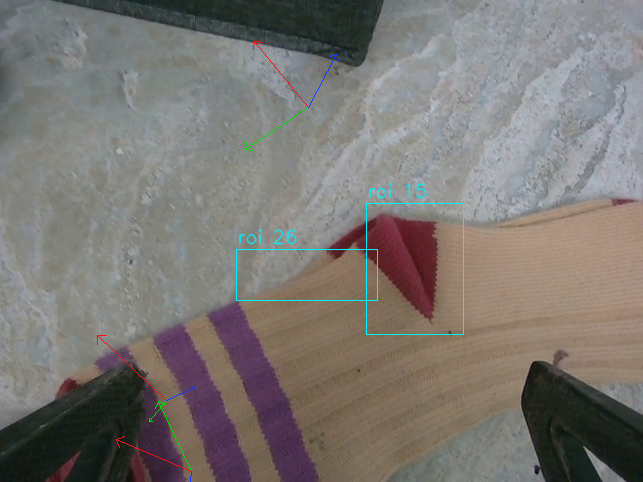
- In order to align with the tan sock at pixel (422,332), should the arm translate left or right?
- Right.
